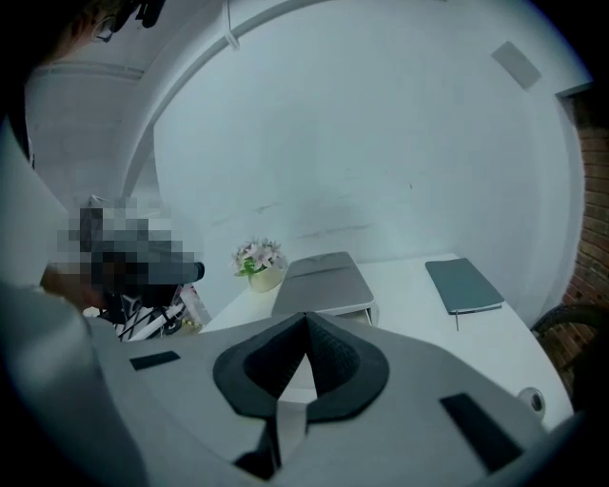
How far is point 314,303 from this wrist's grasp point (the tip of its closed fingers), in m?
0.171

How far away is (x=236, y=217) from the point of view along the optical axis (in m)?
0.668

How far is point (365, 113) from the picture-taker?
369mm

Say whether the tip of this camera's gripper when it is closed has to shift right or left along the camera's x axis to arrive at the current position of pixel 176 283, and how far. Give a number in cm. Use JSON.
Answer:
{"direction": "left", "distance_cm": 15.2}

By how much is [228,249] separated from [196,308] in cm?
130.8

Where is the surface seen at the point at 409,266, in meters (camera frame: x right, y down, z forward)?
(0.350, 0.084, 0.422)

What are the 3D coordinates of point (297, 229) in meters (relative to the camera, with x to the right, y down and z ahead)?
(-0.036, -0.050, 0.584)

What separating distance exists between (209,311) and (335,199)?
1.434 metres

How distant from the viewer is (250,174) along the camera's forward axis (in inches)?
22.49

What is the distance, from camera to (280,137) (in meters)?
0.483

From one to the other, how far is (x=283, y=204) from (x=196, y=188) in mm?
600

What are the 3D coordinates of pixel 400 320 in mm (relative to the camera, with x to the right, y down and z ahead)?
(202, 169, 255)

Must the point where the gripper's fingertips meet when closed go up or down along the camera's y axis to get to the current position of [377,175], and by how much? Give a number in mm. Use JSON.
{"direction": "up", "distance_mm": 277}

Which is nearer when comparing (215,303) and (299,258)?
(299,258)

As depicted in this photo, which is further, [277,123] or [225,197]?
[225,197]

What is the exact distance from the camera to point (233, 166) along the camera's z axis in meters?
0.585

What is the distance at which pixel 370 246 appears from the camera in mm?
510

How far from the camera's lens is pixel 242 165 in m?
0.569

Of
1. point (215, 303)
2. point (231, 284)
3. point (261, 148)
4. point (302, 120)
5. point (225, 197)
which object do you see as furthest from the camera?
point (215, 303)

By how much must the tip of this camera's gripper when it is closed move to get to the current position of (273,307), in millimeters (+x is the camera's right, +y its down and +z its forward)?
(-60, 82, 169)

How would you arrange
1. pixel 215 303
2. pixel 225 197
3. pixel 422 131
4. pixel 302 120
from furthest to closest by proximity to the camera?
pixel 215 303, pixel 225 197, pixel 302 120, pixel 422 131

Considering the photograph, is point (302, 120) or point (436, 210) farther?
point (302, 120)

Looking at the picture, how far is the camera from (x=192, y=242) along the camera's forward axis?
2.859 feet

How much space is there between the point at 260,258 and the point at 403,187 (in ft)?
1.730

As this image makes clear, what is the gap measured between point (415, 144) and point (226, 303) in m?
1.387

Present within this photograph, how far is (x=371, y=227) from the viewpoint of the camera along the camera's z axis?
48.9 centimetres

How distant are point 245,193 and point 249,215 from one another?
4.07 inches
